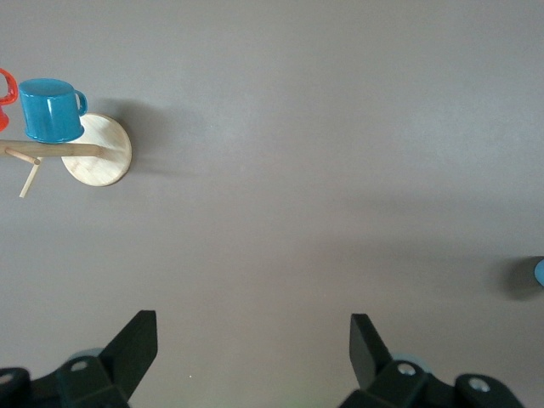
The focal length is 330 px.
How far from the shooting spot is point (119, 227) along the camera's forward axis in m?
0.627

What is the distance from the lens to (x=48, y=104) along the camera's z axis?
0.439 meters

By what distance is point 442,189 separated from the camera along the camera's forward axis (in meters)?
0.583

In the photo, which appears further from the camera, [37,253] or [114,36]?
[37,253]

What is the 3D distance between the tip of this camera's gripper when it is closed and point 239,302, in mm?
493

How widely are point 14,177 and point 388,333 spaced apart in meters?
0.775

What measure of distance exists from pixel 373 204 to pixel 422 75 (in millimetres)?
234

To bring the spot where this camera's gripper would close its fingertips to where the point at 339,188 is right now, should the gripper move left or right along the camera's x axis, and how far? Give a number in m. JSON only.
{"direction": "right", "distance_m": 0.127}

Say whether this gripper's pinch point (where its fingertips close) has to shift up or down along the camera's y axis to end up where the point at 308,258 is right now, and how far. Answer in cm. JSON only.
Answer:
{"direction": "down", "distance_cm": 3.3}

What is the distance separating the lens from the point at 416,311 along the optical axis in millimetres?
624

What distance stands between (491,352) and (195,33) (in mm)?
803

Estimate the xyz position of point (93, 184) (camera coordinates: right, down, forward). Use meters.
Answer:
(-0.335, -0.044, 0.604)

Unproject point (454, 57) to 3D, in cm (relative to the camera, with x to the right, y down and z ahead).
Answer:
(30.1, -25.2, 54.6)

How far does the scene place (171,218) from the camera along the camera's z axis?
618 millimetres

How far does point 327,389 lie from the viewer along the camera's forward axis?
0.661 meters

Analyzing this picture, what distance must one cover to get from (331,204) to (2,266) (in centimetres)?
65.9

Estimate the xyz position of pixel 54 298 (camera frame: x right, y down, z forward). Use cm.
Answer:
(-44.3, 18.4, 65.8)

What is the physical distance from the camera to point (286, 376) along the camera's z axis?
66.1 centimetres

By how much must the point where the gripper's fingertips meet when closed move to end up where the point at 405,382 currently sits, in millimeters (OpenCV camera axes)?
(50, -10, -66)

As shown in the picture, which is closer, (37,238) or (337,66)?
(337,66)

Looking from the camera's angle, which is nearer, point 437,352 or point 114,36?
point 114,36

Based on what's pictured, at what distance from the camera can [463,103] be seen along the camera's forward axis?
557 millimetres

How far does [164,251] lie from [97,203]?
0.509 feet

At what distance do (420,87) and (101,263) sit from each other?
0.670 m

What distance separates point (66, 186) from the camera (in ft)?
2.030
